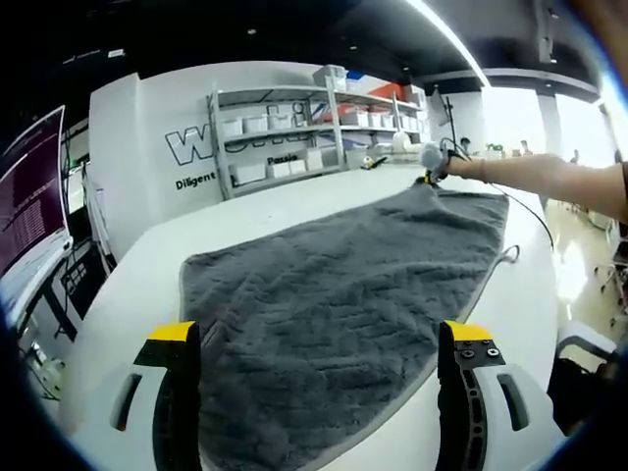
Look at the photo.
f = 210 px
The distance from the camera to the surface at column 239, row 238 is 41.7 cm.
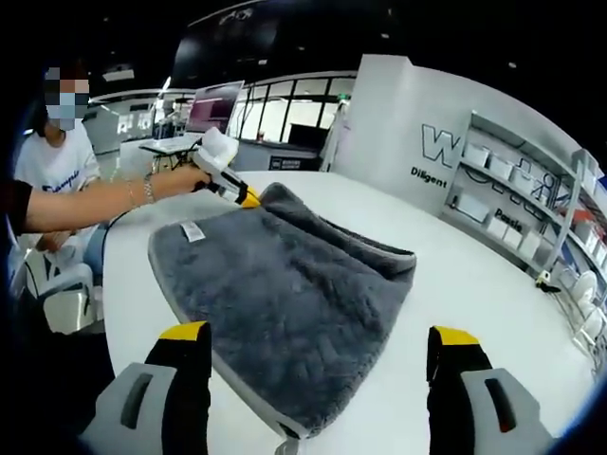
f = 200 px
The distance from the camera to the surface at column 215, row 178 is 35.1 cm.
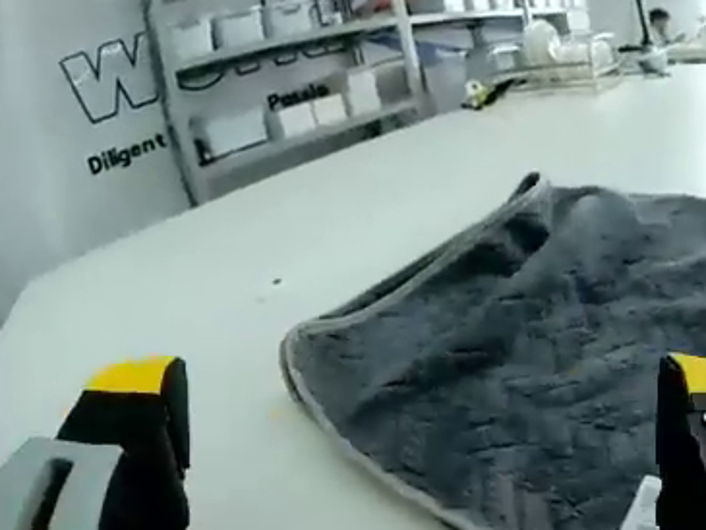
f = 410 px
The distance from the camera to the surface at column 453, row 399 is 22.0 cm.
